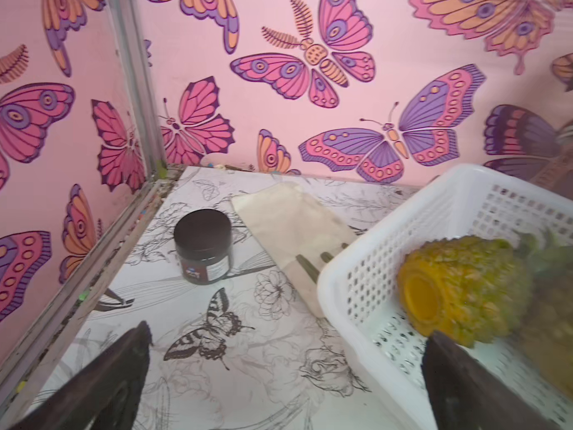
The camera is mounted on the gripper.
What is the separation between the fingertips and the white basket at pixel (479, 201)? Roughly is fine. 43 cm
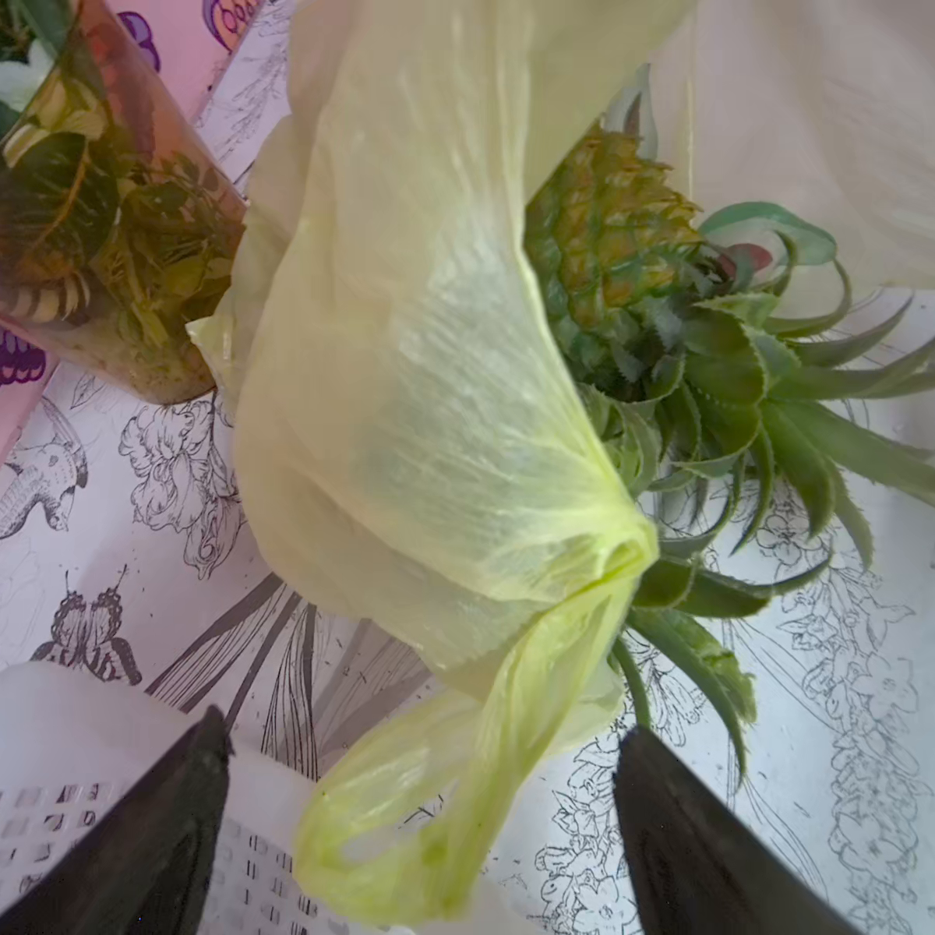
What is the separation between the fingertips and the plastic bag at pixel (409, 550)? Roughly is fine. 4 cm
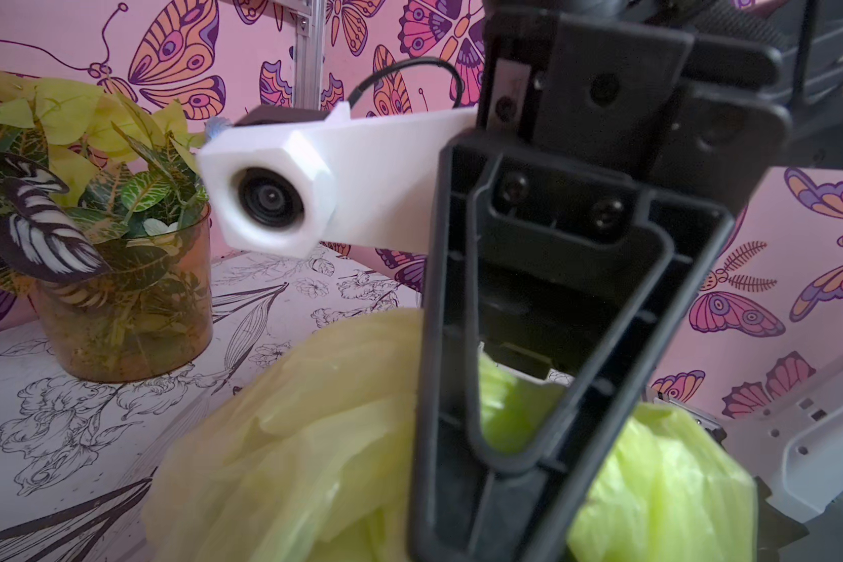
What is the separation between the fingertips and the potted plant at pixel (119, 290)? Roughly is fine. 40 cm
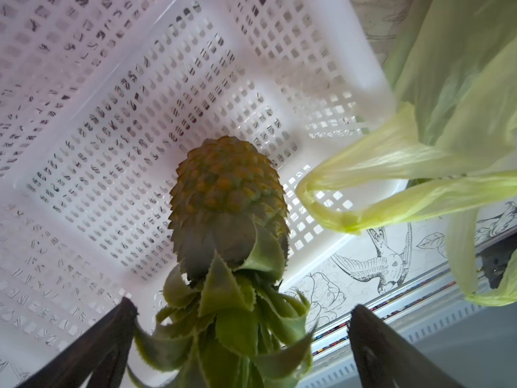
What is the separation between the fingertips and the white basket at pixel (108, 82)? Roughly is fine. 23 cm
